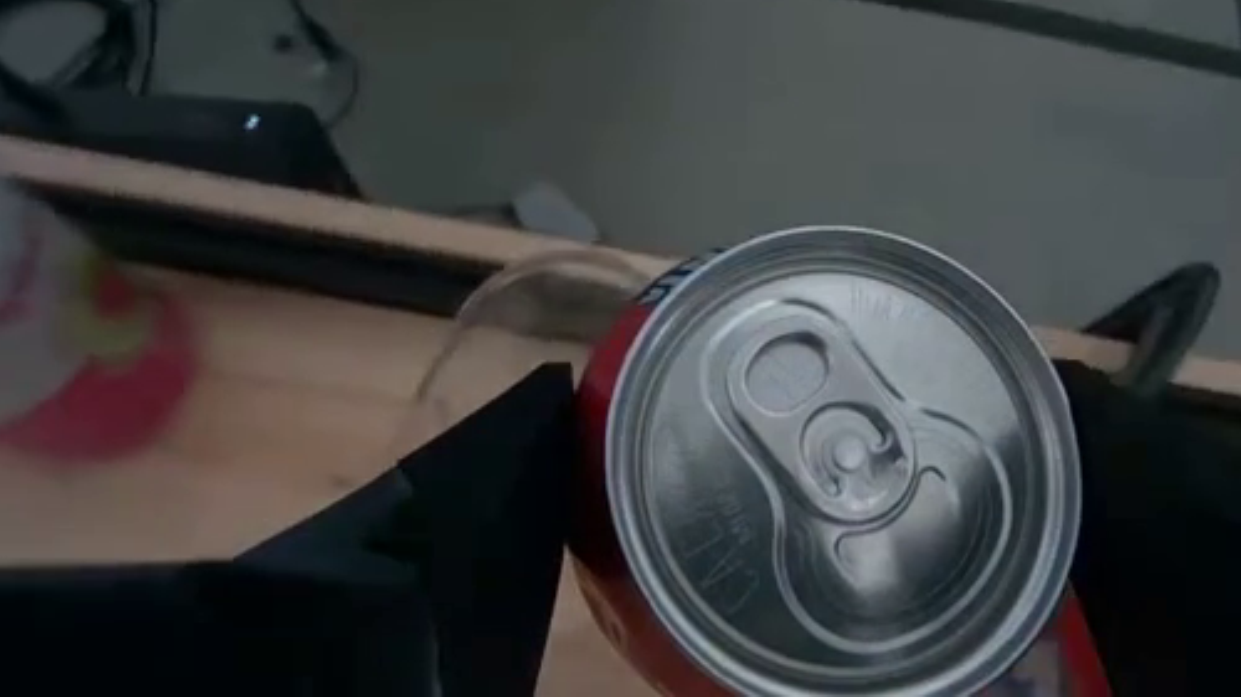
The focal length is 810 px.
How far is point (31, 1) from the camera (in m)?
1.299
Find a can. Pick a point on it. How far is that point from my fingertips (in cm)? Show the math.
Where the fingertips would meet: at (794, 391), depth ≈ 10.9 cm
Can: at (827, 524), depth ≈ 8.7 cm
Ahead = object depth − fingertip depth = 8.7 − 10.9 = -2.2 cm
Right of the fingertips ≈ 0.1 cm
Down from the fingertips ≈ 1.1 cm
Straight-line distance = √(ahead² + right² + down²) = √((-2.2)² + 0.1² + 1.1²) = 2.5 cm
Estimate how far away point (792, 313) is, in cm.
9.4
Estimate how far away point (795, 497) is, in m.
0.088
